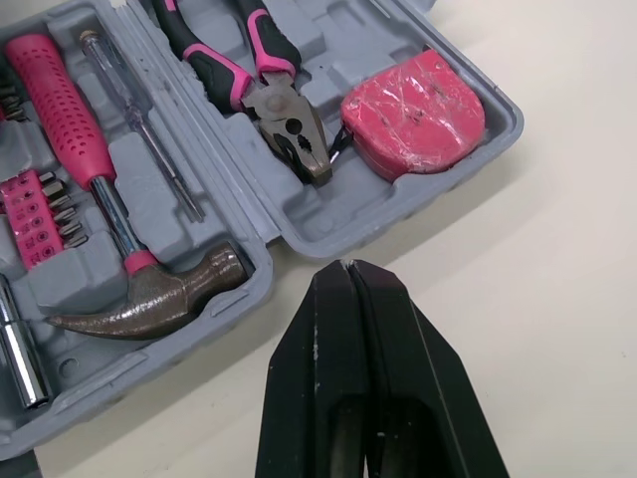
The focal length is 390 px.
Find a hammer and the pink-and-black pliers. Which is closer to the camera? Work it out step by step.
Hammer: at (164, 303), depth ~ 14.3 cm
Pink-and-black pliers: at (291, 126), depth ~ 17.4 cm
Depths: 14.3 < 17.4
Closer to the camera: hammer
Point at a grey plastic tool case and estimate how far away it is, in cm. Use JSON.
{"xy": [348, 40], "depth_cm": 20.3}
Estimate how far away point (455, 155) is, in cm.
15.8
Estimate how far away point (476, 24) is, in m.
0.215
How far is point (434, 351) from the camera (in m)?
0.065
